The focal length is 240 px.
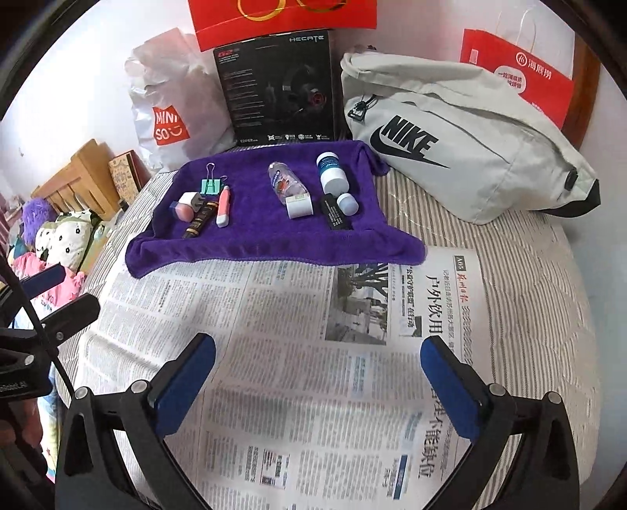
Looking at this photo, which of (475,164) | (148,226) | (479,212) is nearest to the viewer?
(475,164)

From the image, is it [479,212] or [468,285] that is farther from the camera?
[479,212]

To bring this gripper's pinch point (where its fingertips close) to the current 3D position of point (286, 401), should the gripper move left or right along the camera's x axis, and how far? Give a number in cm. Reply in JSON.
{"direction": "left", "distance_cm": 2.9}

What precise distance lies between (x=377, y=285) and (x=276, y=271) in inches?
4.54

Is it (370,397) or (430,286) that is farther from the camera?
(430,286)

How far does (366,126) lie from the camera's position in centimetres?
35.1

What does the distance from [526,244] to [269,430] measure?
41.4 cm

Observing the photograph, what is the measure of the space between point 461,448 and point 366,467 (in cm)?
9.2

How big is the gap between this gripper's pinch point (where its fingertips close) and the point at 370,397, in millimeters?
105

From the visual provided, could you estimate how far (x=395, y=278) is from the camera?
0.26 m

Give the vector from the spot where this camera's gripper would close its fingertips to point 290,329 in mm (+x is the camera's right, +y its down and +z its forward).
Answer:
(-29, 27, 107)

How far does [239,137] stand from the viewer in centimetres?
44.1

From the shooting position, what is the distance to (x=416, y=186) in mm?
343

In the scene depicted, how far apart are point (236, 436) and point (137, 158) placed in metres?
0.89

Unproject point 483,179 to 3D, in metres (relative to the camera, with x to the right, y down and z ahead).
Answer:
(0.201, -0.107, 0.229)

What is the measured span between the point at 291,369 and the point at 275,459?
0.297 ft

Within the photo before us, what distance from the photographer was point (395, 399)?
18.0 cm

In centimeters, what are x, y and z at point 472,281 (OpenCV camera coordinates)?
(17.6, 1.7, 23.6)

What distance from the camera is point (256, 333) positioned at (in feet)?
0.78

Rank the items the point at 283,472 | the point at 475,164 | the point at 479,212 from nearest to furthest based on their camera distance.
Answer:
the point at 283,472
the point at 475,164
the point at 479,212

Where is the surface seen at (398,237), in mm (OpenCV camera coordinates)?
(85, -32, 247)

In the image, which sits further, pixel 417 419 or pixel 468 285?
pixel 468 285

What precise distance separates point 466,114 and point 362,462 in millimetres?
396

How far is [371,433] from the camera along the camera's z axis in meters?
0.17

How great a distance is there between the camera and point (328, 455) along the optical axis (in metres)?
0.16

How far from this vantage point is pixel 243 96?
1.170 ft

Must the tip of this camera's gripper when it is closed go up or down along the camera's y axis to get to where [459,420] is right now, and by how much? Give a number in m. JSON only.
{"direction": "down", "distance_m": 0.019}
